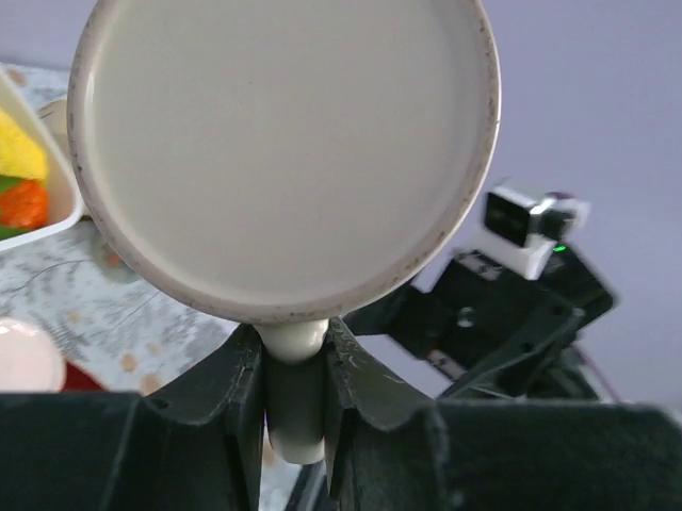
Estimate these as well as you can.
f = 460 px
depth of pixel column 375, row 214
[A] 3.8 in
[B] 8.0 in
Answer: A
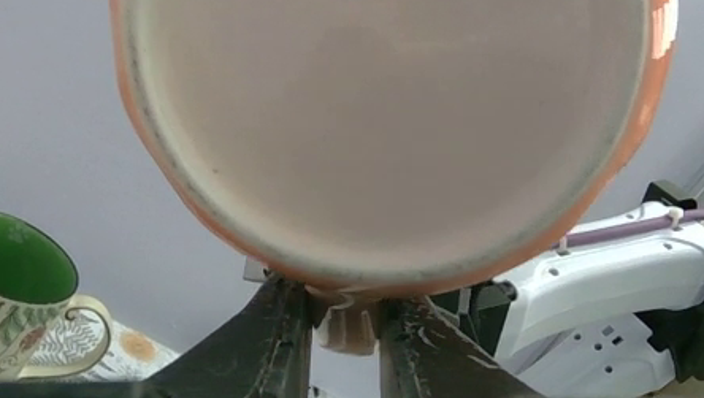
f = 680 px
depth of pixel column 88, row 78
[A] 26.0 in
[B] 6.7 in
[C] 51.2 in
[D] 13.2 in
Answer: A
